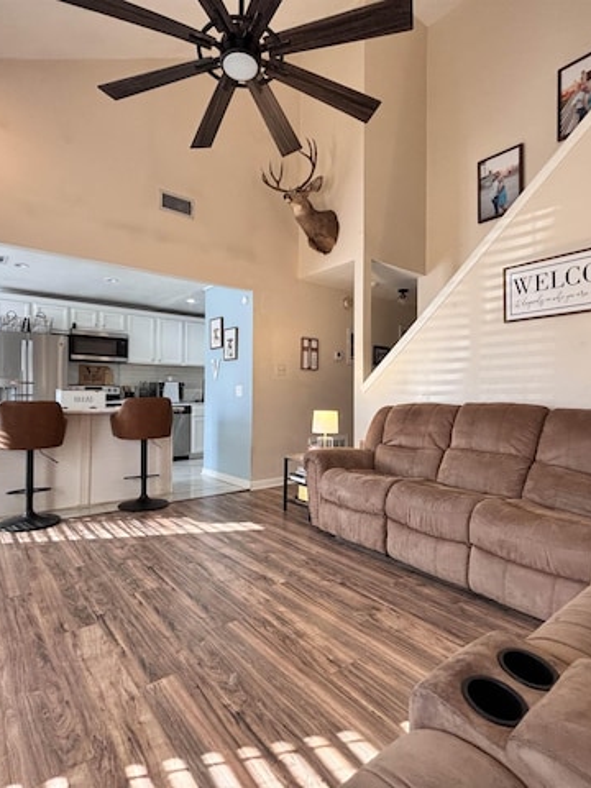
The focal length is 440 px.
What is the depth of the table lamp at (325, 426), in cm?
396.9
